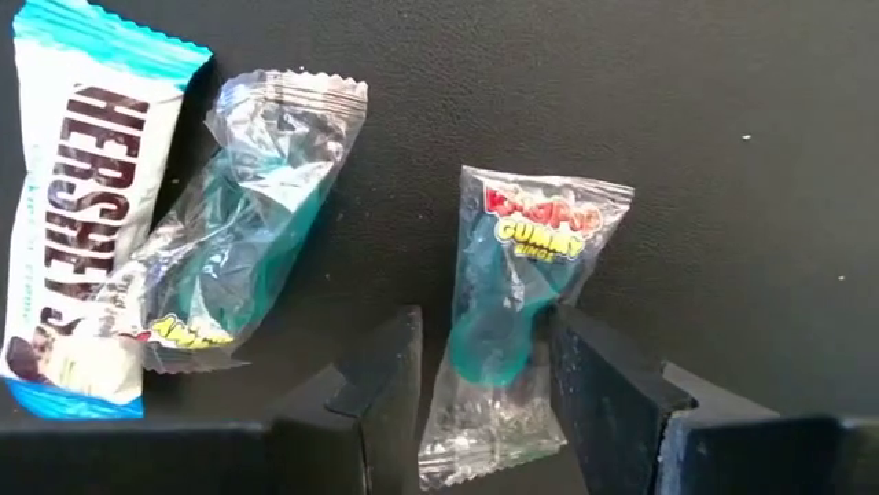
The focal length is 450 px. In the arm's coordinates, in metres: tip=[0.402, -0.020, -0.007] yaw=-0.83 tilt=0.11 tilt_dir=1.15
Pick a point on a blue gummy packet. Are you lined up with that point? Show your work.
Blue gummy packet: pixel (519, 297)
Spot straight below the gripper: (491, 323)
Gap right in the image: about 0.004 m
Gap up in the image: about 0.011 m
Image right, in the arm's axes = (cos(yaw), sin(yaw)) = (cos(-0.83), sin(-0.83)) = (0.675, -0.738)
Image up, in the arm's axes = (-sin(yaw), cos(yaw)) = (0.738, 0.675)
Move = gap right * image right + gap up * image up = 0.004 * (0.675, -0.738) + 0.011 * (0.738, 0.675) = (0.011, 0.004) m
Target = tip + move = (0.402, -0.020) + (0.011, 0.004) = (0.413, -0.016) m
Length of the move = sqrt(0.011^2 + 0.004^2) = 0.012 m
Lined up (within 0.02 m)? 0.012 < 0.02, so yes
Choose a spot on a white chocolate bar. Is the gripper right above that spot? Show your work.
White chocolate bar: pixel (83, 206)
Spot straight below the gripper: (491, 323)
Gap right in the image: about -0.083 m
Gap up in the image: about 0.030 m
Image right, in the arm's axes = (cos(yaw), sin(yaw)) = (cos(-0.83), sin(-0.83)) = (0.675, -0.738)
Image up, in the arm's axes = (-sin(yaw), cos(yaw)) = (0.738, 0.675)
Move = gap right * image right + gap up * image up = -0.083 * (0.675, -0.738) + 0.030 * (0.738, 0.675) = (-0.034, 0.082) m
Target = tip + move = (0.402, -0.020) + (-0.034, 0.082) = (0.368, 0.062) m
Length of the move = sqrt((-0.034)^2 + 0.082^2) = 0.089 m
Lined up (within 0.02 m)? 0.089 >= 0.02, so no
